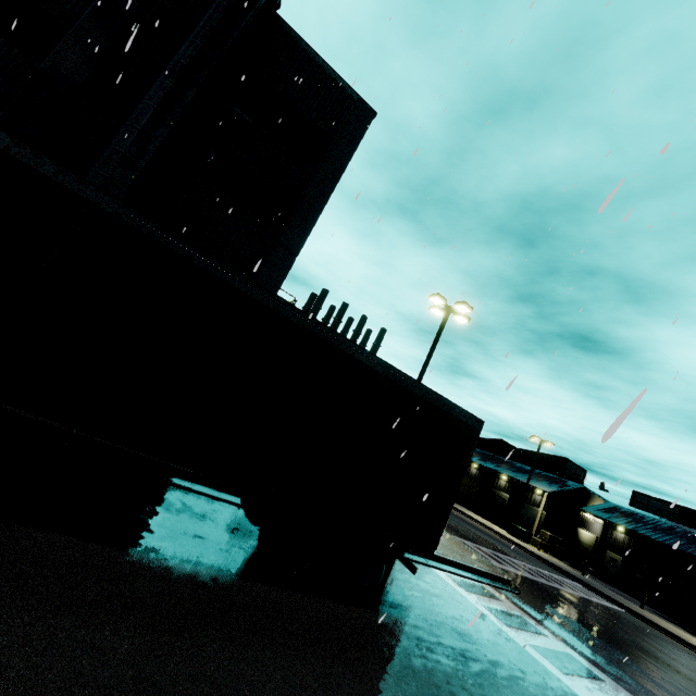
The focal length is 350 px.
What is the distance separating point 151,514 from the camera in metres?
5.78

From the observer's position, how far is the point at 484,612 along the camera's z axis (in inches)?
349

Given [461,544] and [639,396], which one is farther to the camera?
[461,544]

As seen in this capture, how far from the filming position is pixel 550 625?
1055cm

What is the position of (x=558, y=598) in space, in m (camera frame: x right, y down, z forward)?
(9.25, 11.02, 15.30)

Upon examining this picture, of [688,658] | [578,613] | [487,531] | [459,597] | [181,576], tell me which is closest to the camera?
[181,576]

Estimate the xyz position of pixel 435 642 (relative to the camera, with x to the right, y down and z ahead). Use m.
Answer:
(1.54, 5.17, 6.12)

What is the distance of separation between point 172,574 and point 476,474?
52939mm

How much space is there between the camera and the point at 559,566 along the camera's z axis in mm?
26625

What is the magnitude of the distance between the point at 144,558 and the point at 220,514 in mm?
2558

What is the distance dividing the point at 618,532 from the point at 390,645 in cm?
4832

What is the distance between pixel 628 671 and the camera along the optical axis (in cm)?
975

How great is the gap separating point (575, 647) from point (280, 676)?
10.3m

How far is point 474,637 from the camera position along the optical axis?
7.08 metres

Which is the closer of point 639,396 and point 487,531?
point 639,396

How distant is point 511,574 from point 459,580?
22.8ft

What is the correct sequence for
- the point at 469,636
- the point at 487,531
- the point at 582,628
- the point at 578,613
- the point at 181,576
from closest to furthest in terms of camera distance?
the point at 181,576
the point at 469,636
the point at 582,628
the point at 578,613
the point at 487,531

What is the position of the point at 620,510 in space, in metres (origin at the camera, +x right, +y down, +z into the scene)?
(30.41, 18.15, 38.84)

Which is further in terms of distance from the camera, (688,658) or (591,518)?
(591,518)

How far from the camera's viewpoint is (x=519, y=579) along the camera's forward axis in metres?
15.4

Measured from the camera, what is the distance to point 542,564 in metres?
24.5

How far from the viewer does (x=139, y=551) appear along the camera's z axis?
4676 millimetres

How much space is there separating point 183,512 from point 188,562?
5.30 ft
